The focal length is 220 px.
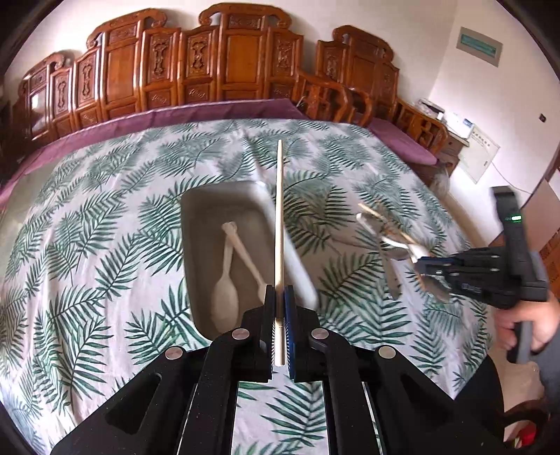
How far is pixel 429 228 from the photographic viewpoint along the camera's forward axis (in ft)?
1.291

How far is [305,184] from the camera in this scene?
0.401 m

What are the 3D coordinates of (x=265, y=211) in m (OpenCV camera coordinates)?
(-0.021, -0.040, 0.319)

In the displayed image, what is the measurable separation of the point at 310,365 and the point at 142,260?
270 millimetres

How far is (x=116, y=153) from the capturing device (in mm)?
397

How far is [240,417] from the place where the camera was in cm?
16.0

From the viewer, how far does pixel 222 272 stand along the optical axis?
0.262m

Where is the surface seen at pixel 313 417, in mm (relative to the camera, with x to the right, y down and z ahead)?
(35, 190, 168)

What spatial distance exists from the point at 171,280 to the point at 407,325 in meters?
0.326

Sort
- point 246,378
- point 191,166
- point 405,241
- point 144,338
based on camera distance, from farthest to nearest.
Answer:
point 191,166 > point 405,241 > point 144,338 > point 246,378

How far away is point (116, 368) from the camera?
0.516 ft

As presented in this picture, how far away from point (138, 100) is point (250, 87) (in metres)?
0.642

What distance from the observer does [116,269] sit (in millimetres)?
233

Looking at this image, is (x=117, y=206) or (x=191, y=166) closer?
(x=117, y=206)

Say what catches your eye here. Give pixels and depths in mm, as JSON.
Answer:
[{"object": "cream fork", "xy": [245, 252], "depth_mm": 274}, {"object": "cream spoon", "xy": [226, 298], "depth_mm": 229}, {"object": "grey tray", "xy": [196, 210], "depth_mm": 293}, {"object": "pale chopstick", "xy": [279, 217], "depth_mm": 147}]

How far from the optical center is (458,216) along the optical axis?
4.418 ft

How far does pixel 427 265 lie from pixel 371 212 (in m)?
0.184
